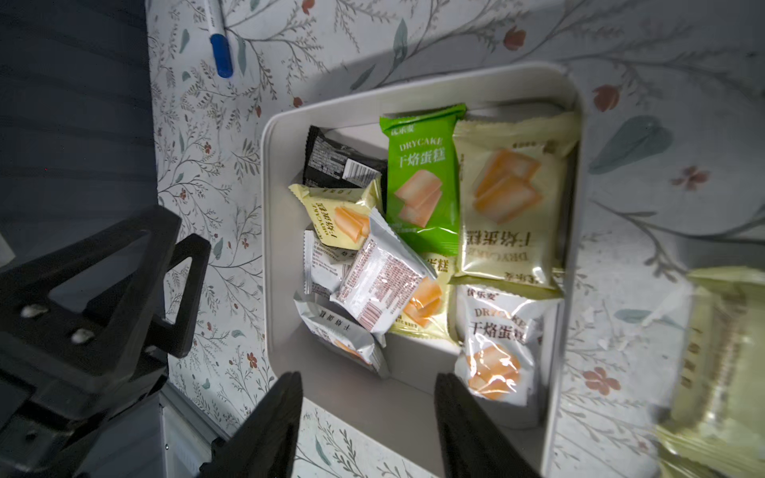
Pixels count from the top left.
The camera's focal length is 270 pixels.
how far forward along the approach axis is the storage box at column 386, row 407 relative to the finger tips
54 millimeters
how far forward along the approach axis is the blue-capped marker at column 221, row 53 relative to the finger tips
277 millimeters
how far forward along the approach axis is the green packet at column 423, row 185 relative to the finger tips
92 millimeters
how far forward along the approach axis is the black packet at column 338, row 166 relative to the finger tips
138 millimeters
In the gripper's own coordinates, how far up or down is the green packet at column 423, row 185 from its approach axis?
Up 41 millimeters
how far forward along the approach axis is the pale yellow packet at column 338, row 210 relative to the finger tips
110 millimeters
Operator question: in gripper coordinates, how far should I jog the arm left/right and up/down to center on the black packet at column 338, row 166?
Left 26 millimeters / up 40 millimeters
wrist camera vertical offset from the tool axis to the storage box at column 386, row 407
Down 96 millimeters
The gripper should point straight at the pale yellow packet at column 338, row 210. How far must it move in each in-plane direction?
Left 24 millimeters / up 19 millimeters
